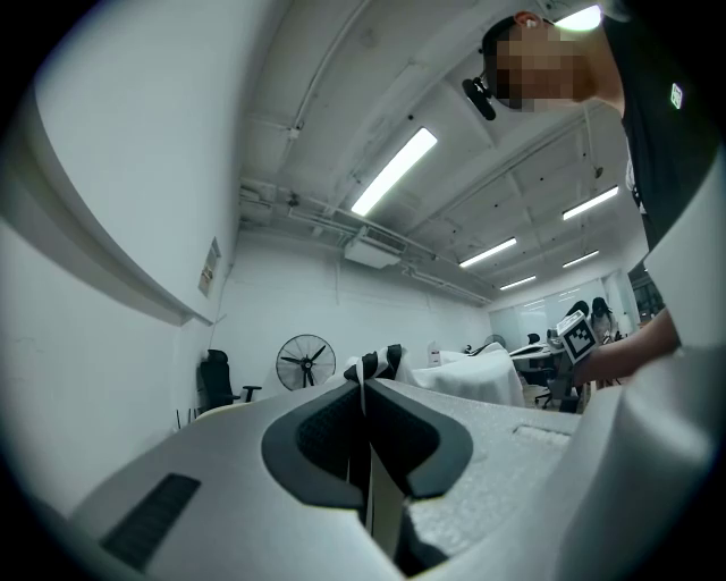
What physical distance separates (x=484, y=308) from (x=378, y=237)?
6002 mm

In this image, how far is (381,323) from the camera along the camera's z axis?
3.327 metres

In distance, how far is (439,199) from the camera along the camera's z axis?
2.562 metres

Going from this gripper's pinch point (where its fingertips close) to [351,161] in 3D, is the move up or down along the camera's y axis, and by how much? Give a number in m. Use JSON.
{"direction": "up", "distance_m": 1.670}

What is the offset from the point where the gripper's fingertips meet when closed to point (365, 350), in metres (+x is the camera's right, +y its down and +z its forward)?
(0.037, 0.973, 2.853)

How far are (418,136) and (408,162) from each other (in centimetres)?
26.7

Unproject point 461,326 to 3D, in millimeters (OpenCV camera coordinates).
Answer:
(3165, 1096, 5072)

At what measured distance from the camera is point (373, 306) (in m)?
3.343

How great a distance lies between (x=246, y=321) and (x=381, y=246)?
7.855ft

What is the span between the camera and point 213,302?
1.683 metres

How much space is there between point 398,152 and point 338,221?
5.462 feet

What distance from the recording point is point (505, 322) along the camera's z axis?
5.134 m

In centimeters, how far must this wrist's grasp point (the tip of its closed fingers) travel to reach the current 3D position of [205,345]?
241.3

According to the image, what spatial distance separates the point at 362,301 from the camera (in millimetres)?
3234

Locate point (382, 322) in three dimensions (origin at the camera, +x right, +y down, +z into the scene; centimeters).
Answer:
(38.7, 60.3, 335.2)

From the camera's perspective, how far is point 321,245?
9.901 ft

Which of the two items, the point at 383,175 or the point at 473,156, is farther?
the point at 473,156

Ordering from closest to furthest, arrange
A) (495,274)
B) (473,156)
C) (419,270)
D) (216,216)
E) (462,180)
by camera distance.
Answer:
(216,216) → (473,156) → (462,180) → (419,270) → (495,274)

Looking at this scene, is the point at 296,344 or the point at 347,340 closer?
the point at 296,344

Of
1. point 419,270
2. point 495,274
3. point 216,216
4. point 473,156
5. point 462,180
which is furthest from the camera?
point 495,274

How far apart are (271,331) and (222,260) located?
1.156 meters

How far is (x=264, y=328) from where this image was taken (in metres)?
2.180

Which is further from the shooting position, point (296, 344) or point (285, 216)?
point (285, 216)

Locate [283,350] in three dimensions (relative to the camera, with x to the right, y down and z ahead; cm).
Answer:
(-101.6, 73.1, 200.2)

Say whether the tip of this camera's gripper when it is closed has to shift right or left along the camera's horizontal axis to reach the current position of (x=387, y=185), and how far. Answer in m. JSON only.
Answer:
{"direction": "right", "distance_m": 0.251}

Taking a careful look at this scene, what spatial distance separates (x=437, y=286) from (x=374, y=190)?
347.8 cm

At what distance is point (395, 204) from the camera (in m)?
2.729
